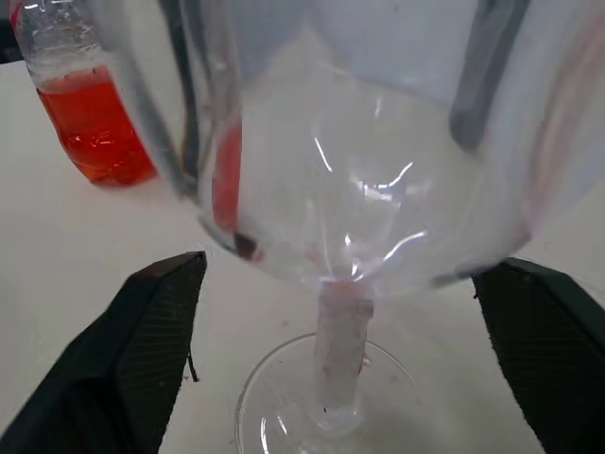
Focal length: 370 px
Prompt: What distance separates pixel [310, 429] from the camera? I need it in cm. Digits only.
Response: 12.6

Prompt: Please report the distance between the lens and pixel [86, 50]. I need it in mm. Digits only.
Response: 207

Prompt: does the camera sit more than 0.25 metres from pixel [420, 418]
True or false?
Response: false

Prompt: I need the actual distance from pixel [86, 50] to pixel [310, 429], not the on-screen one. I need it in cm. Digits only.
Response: 22.7

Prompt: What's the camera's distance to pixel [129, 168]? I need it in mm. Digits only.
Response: 240

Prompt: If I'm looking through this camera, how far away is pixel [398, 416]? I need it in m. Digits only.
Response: 0.126

